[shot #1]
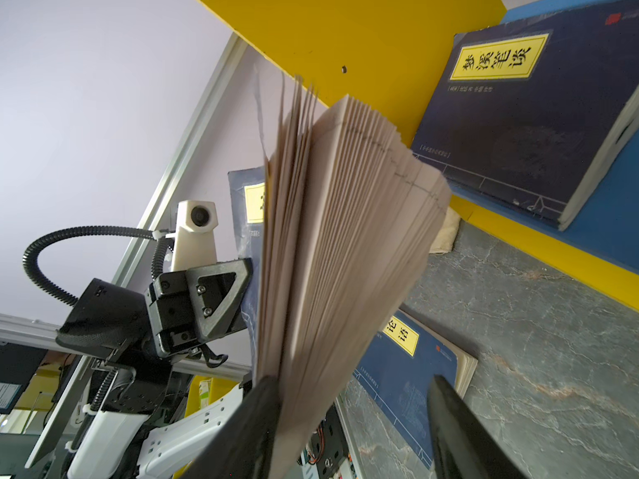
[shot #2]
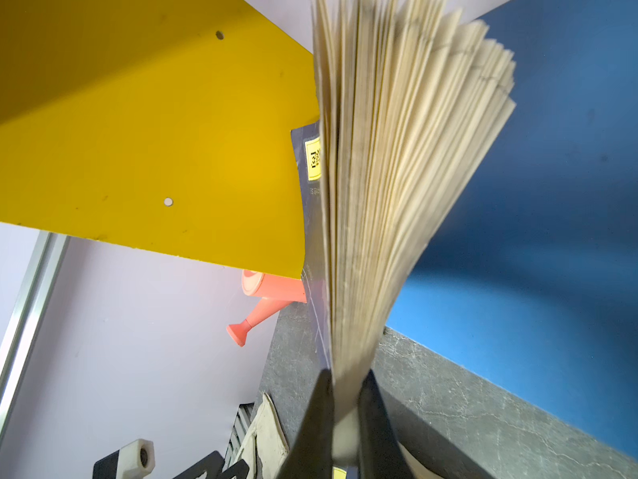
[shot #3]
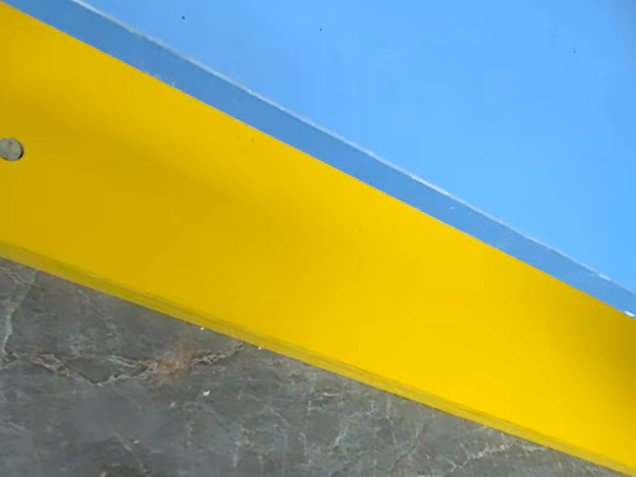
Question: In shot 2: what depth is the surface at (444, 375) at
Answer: about 10.9 in

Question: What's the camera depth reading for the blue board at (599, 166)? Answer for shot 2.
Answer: about 3.9 in

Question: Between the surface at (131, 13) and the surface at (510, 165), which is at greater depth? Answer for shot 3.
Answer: the surface at (510, 165)

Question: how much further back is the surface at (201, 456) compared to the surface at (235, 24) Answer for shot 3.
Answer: about 3.9 in

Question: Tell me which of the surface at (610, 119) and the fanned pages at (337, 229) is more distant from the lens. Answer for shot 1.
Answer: the surface at (610, 119)

